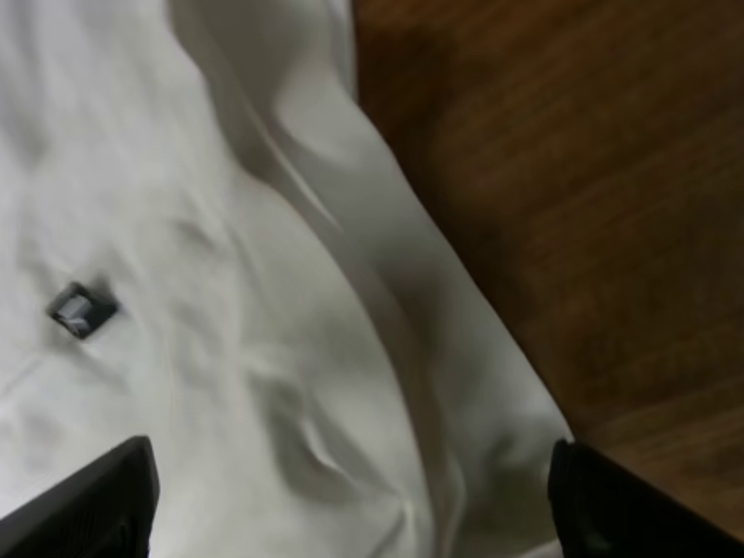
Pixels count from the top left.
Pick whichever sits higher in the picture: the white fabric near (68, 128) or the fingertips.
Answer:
The white fabric near (68, 128) is higher in the picture.
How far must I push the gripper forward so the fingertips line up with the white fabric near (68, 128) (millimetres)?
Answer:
69 millimetres ahead.
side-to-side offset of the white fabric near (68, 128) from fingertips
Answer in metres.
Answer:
Something like 0.079 metres left.
